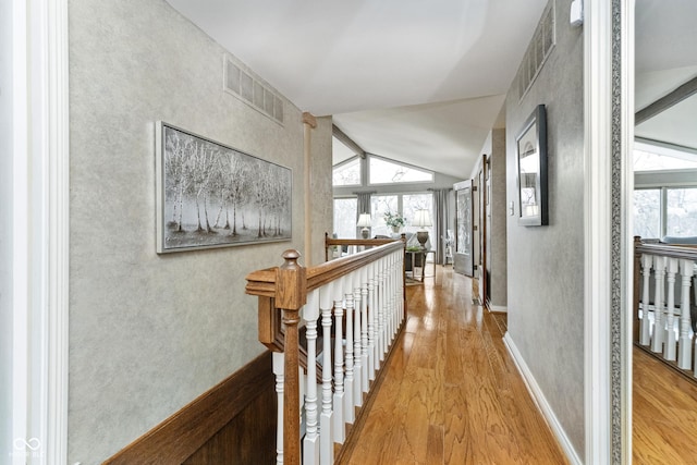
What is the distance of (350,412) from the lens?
1.50m

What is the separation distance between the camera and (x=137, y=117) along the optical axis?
1.52m

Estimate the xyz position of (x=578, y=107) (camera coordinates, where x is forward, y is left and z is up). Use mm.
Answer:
(1251, -914, 497)

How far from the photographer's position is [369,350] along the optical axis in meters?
1.84

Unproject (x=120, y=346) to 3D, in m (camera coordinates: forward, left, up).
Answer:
(1.44, 1.04, -0.52)

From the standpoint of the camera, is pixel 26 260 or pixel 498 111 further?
pixel 498 111

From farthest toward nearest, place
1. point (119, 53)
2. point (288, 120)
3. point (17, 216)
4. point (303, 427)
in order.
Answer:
point (288, 120) → point (303, 427) → point (119, 53) → point (17, 216)

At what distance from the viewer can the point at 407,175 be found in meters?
9.02

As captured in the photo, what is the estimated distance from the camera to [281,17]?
5.76 ft

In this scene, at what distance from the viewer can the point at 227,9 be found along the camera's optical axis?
1.71m

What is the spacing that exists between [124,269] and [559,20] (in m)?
2.31

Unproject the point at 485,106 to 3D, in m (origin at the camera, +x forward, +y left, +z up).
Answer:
(3.34, -1.45, 1.34)

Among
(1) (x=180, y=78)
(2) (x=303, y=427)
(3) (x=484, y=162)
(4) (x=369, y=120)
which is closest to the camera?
(1) (x=180, y=78)

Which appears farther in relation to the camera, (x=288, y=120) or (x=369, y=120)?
(x=369, y=120)

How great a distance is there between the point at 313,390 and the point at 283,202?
1.92m

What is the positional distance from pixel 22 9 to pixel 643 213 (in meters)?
2.09

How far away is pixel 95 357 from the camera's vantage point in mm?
1325

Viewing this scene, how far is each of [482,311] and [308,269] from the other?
3.34 meters

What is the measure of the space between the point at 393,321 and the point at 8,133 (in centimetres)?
241

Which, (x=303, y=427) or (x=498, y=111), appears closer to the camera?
(x=303, y=427)

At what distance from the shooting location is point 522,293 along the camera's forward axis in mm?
2229

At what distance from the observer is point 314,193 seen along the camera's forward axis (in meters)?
3.52

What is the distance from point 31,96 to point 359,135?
19.9 feet
